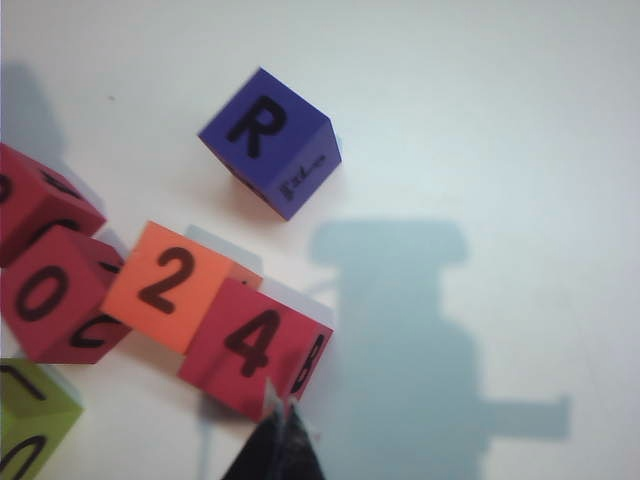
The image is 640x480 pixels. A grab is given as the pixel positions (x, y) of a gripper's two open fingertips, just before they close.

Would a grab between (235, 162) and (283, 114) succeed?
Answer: No

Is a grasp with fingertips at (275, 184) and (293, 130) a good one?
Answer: No

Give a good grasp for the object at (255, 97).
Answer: [[236, 205], [322, 104]]

